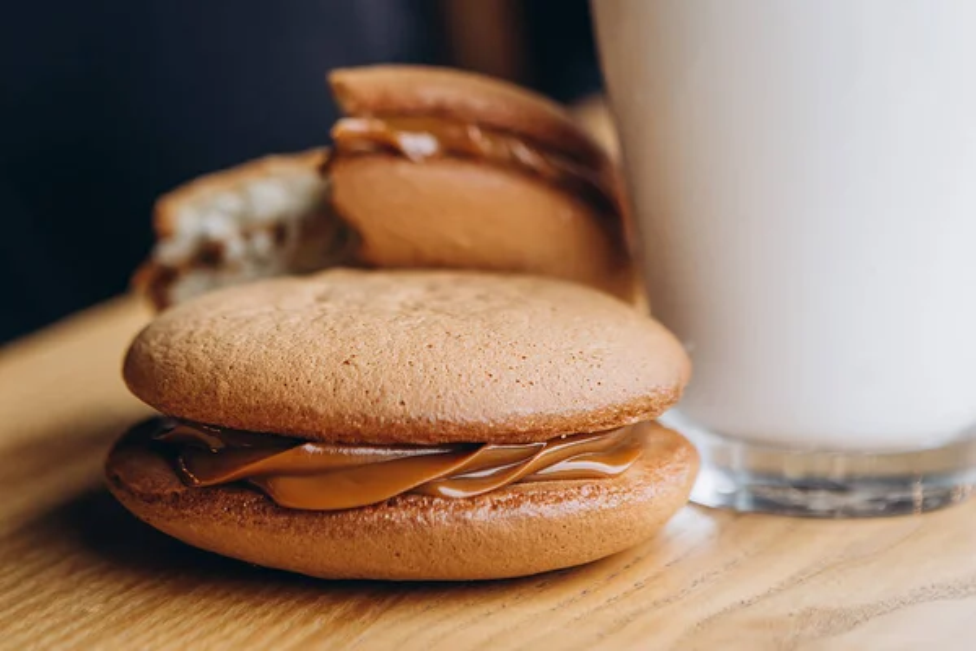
(1) Can you tell how far the round cookie top near (407, 358) is from the camera?
A. 232 mm
B. 112 mm
C. 78 mm
D. 161 mm
Solution: A
(2) Can you tell how far the dulce de leche filling near (386, 464) is from the camera?
A. 230 mm
B. 137 mm
Solution: A
(3) Can you tell how far the point at (830, 464) is from the camera?
A. 263 mm
B. 130 mm
Solution: A
(4) Can you tell how far the point at (311, 523) is from the camera?
A. 233 mm
B. 593 mm
C. 372 mm
Solution: A
(5) Can you tell how far the sandwich cookie near (404, 427) is from the camera?
A. 226 mm
B. 404 mm
Solution: A
